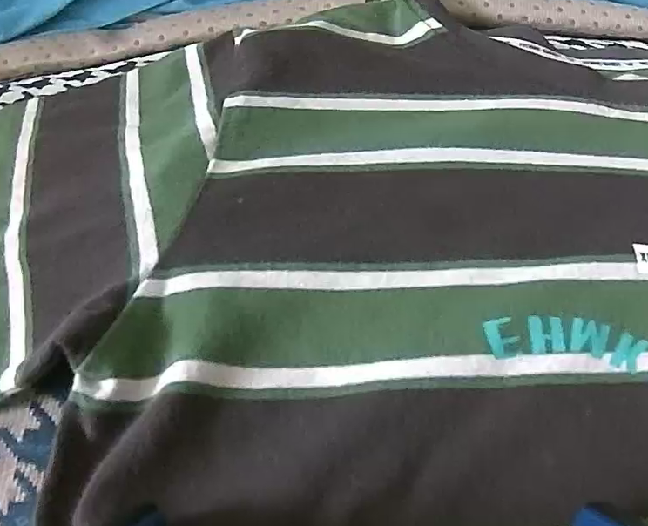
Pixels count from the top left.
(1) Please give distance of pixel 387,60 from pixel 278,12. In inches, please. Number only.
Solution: 3.1
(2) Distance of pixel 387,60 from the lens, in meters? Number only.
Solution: 0.262
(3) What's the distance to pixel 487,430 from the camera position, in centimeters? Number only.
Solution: 16.0
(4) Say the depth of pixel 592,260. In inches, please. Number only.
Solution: 7.6
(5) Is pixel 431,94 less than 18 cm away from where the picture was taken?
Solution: no
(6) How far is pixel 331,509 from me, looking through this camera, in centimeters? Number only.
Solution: 14.9
